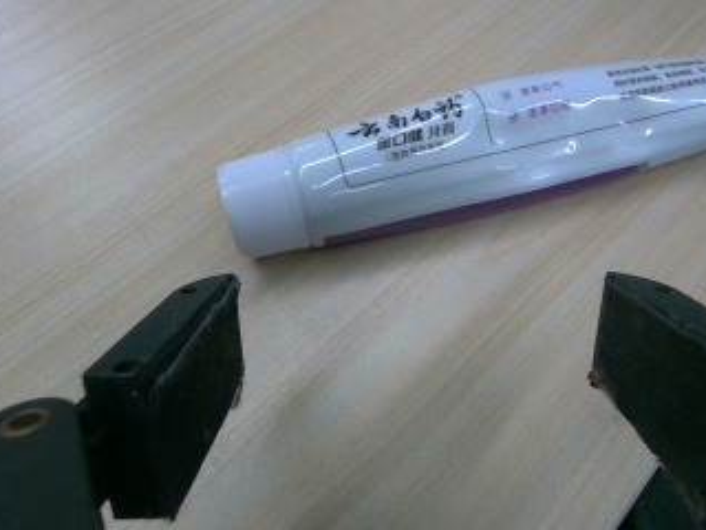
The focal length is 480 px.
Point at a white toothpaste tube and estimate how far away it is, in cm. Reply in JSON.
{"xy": [457, 157], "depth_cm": 13.2}
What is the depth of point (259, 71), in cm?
17.8
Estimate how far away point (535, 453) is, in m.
0.118
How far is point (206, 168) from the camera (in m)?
0.157
